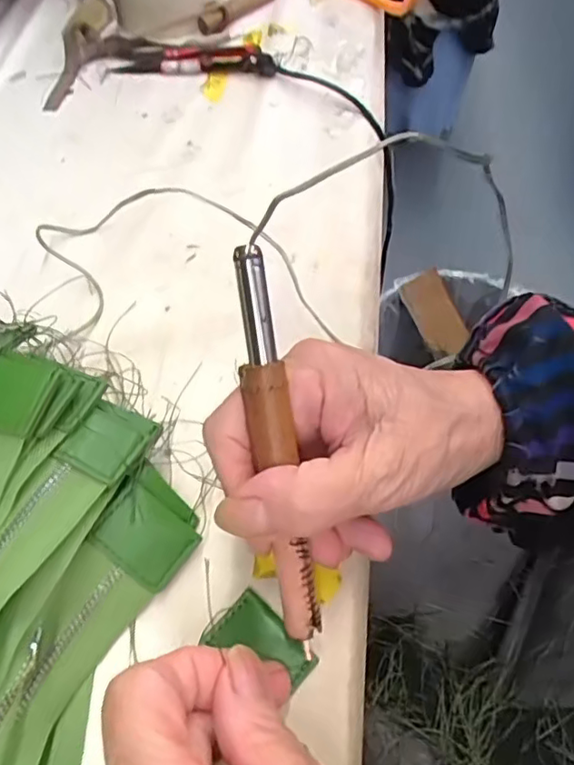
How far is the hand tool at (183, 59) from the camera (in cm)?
38.2
